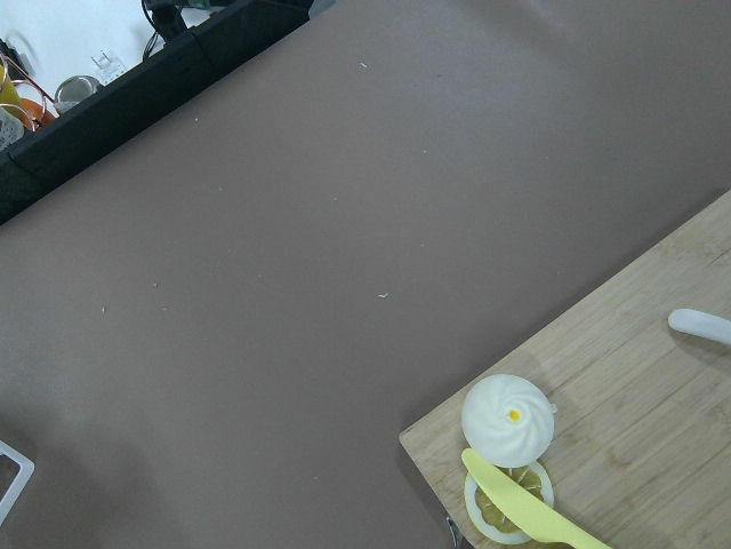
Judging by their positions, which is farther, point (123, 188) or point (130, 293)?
point (123, 188)

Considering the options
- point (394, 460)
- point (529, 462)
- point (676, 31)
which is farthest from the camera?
point (676, 31)

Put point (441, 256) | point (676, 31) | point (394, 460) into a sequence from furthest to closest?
point (676, 31), point (441, 256), point (394, 460)

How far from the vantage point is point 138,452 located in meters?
0.403

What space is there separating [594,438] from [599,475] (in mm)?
23

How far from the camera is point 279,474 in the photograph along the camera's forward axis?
38.7 cm

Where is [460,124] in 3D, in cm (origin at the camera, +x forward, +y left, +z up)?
(46.1, -8.2, 13.3)

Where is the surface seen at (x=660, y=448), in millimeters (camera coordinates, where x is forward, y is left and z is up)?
(354, -197, -114)

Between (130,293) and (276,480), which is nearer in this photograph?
(276,480)

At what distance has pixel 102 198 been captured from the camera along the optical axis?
47.7 cm

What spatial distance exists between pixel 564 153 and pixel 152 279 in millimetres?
360

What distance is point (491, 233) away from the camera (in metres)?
0.427

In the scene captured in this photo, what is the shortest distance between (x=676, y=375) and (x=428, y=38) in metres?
0.351

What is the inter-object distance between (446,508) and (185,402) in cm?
20.9

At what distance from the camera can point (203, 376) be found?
416mm

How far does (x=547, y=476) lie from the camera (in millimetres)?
350

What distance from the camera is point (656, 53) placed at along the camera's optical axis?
0.461 m

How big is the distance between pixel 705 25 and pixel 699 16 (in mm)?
11

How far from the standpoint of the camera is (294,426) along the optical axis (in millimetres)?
396

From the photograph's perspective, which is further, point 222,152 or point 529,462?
point 222,152

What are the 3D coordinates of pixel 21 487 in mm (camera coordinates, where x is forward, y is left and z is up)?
(402, 263, -160)

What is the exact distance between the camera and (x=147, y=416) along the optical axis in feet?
1.347

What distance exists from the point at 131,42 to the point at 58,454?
49.2 cm
